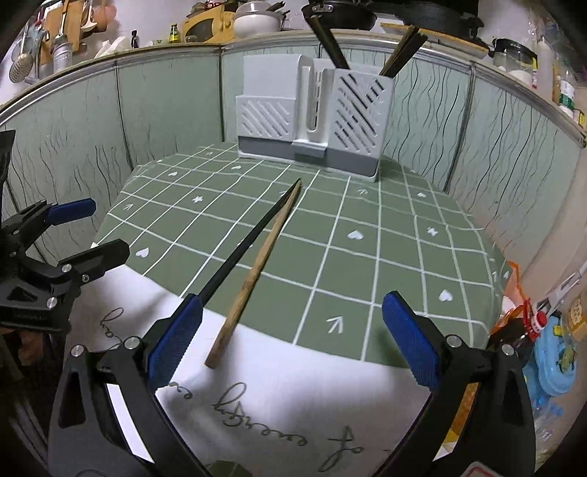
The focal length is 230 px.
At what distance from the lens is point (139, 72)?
1.541 ft

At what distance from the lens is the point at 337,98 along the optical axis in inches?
10.53

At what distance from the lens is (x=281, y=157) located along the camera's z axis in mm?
358

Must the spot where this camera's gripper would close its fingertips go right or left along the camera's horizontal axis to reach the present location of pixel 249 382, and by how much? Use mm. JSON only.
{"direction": "left", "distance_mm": 27}

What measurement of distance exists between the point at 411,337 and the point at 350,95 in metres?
0.30

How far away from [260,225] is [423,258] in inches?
6.82

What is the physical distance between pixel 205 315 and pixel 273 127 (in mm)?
292

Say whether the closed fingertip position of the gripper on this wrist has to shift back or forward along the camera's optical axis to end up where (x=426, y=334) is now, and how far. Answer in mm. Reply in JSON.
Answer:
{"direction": "back", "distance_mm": 57}

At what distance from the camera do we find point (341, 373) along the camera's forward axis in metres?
0.12

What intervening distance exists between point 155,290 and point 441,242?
0.30 meters

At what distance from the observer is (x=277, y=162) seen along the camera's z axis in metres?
0.36

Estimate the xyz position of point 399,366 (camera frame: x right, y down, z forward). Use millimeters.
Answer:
(75, 91, 123)

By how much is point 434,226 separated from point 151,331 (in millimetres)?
304

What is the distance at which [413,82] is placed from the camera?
0.44 meters

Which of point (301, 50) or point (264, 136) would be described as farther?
point (301, 50)

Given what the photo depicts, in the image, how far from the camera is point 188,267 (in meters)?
0.19

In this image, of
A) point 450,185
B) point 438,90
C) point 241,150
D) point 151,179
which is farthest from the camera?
point 450,185

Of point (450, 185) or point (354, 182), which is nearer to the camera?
point (354, 182)

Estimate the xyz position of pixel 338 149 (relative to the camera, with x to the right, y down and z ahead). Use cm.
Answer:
(7.1, -12.7, 31.6)

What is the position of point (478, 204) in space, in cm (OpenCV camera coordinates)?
(54.7, -8.6, 48.4)

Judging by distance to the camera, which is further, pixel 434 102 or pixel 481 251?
pixel 434 102

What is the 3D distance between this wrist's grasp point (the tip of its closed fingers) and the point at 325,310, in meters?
0.04

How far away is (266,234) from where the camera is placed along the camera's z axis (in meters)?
0.22

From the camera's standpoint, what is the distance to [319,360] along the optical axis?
0.13 m

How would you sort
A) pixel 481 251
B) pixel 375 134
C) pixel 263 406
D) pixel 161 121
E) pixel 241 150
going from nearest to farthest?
pixel 263 406
pixel 481 251
pixel 375 134
pixel 241 150
pixel 161 121

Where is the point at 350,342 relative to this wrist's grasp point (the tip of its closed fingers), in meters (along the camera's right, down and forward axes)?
(0.040, 0.039, 0.012)

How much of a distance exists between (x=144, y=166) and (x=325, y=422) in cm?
48.4
